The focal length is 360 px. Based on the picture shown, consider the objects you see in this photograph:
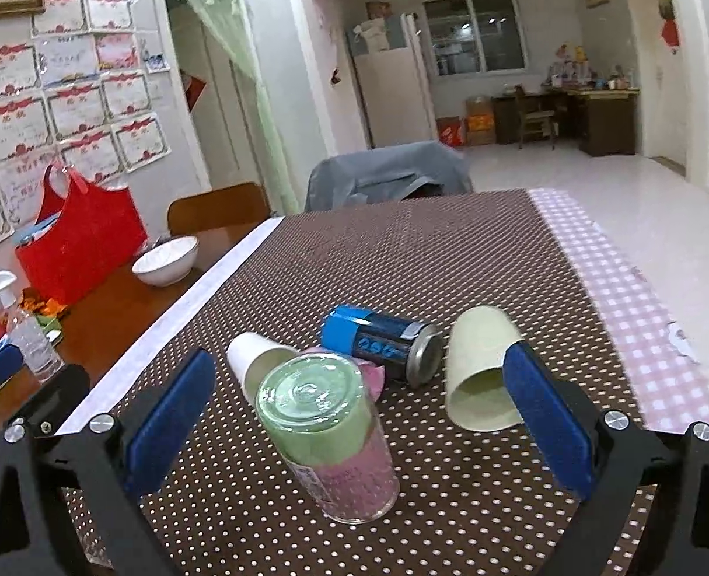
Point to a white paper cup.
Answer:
(255, 352)

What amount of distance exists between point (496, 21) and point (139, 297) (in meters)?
5.171

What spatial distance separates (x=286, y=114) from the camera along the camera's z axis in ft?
7.400

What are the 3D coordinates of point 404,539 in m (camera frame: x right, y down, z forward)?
(0.036, 0.188, 0.218)

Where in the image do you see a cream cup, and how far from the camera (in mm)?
(480, 364), 259 mm

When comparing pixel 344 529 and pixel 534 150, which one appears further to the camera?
pixel 534 150

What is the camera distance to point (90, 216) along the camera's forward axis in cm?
80.6

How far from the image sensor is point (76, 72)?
825 millimetres

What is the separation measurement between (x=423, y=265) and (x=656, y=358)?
36.9 centimetres

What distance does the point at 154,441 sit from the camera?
0.243 ft

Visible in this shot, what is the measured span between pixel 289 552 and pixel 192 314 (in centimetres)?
45.2

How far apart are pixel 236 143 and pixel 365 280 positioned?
2193 millimetres

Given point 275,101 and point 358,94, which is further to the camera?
point 358,94

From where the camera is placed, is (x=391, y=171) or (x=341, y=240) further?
(x=391, y=171)

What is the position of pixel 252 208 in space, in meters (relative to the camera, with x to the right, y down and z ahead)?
(-0.323, -0.245, 1.086)

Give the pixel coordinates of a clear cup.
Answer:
[334, 446]

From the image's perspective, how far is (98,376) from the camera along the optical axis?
0.461 metres

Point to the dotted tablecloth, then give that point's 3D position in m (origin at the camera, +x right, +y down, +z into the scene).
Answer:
(416, 265), at (0.097, -0.035, 0.563)

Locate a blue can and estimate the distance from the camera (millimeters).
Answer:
(381,344), 335 millimeters

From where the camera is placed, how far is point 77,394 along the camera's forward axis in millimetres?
122

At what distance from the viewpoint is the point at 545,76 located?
380.1cm

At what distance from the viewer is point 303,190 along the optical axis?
8.384 ft
